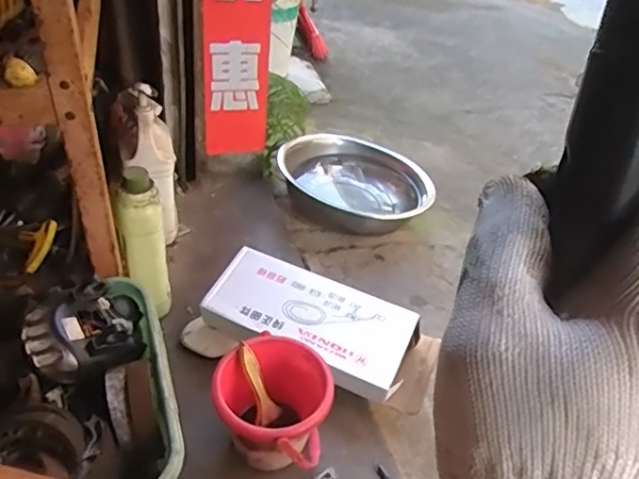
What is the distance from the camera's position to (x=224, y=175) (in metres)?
1.248

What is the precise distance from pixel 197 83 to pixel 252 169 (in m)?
0.249

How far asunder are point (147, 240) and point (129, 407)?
10.53 inches

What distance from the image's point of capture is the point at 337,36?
262.1cm

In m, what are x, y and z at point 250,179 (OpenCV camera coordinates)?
(-0.163, -0.141, 1.289)

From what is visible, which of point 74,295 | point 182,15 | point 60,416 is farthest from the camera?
point 182,15

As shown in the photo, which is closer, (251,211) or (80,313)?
(80,313)

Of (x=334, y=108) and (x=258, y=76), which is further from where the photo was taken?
(x=334, y=108)

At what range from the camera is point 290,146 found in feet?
4.289

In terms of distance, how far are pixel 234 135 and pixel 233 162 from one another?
69 millimetres

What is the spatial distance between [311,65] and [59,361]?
182.7cm

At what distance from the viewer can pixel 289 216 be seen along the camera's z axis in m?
1.238

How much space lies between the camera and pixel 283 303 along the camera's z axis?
87.1 cm

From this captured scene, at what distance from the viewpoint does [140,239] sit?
31.70 inches

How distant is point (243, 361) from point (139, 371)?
0.435ft

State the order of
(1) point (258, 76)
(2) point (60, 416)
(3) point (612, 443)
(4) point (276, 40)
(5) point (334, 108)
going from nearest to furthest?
(3) point (612, 443)
(2) point (60, 416)
(1) point (258, 76)
(4) point (276, 40)
(5) point (334, 108)

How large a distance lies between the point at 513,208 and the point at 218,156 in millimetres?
1098

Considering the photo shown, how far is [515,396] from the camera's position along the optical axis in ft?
0.462

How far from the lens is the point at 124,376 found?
65.5 cm

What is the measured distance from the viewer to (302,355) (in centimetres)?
74.6

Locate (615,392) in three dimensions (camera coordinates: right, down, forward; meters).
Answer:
(0.072, 0.037, 0.133)

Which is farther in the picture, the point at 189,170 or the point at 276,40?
the point at 276,40

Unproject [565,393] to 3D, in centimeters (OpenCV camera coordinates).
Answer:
(6.1, 3.8, 13.6)
